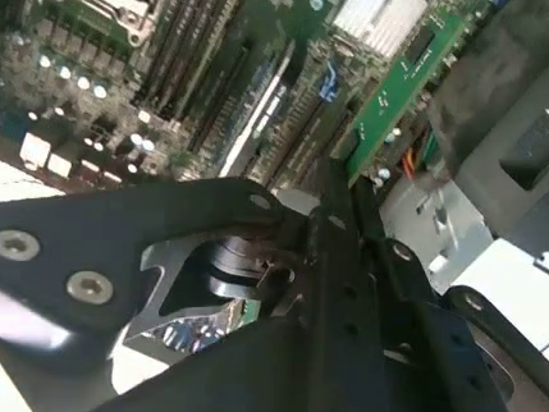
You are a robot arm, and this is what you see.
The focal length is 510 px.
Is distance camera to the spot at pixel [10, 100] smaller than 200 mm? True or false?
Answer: false
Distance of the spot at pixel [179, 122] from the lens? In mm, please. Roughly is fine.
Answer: approximately 360 mm
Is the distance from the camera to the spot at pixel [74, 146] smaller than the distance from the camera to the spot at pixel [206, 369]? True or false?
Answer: false
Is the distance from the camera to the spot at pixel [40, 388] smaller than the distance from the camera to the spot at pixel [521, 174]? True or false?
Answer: true
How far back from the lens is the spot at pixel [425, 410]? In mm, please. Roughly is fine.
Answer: approximately 82 mm
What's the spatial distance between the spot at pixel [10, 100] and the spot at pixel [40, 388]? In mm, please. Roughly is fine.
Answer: approximately 370 mm
